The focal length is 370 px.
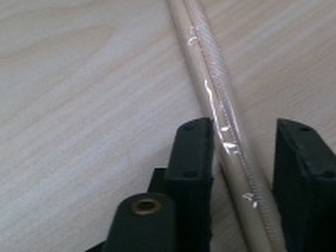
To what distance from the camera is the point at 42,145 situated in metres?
0.124

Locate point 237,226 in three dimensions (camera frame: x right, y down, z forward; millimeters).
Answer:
(19, 27, 96)

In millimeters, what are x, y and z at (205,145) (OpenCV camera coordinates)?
(9, 4, 84)

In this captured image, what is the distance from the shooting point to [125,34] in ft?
0.464

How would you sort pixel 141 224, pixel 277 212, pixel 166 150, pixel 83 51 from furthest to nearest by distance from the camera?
pixel 83 51 > pixel 166 150 > pixel 277 212 > pixel 141 224

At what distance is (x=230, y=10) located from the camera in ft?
0.465

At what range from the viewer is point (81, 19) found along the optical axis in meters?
0.146

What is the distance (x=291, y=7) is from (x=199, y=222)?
10.3 centimetres

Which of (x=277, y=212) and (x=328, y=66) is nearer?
(x=277, y=212)

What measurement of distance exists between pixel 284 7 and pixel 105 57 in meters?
0.072

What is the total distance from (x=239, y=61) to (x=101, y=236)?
0.075 meters

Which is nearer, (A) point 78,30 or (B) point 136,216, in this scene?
(B) point 136,216

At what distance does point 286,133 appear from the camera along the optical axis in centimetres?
8.7

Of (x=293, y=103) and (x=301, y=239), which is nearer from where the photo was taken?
(x=301, y=239)

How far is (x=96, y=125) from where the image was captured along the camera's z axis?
126mm

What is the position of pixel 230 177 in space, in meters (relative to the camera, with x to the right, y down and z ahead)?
(0.017, 0.014, 0.095)

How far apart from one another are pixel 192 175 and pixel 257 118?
5.5 centimetres

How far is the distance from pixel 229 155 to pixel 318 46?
6.5cm

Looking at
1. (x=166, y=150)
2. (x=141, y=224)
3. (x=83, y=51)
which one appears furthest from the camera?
(x=83, y=51)

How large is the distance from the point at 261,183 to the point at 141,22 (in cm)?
8.1

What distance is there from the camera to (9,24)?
0.148 m

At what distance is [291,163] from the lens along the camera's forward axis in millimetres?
80

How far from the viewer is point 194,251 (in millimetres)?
77
